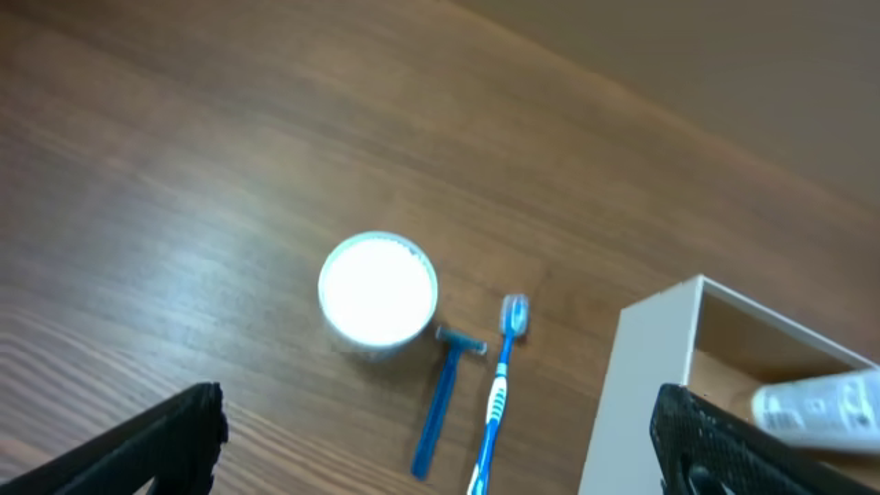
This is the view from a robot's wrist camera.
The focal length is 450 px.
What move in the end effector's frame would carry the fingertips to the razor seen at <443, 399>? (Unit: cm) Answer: You'd move 0.2 centimeters right, 19.3 centimeters down and 19.6 centimeters forward.
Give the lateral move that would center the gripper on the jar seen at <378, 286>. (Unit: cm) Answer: Roughly 4.3 centimeters left.
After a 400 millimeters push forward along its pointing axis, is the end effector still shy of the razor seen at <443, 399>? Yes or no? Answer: no
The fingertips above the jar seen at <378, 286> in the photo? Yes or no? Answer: No.
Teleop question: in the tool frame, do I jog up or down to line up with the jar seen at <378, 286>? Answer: In the gripper's frame, pointing straight at the jar seen at <378, 286> requires the gripper to move down.
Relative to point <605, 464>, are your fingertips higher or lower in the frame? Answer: In the frame, the fingertips appear higher than point <605, 464>.
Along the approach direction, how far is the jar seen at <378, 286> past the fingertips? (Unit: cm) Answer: Looks like 19.2 centimeters.
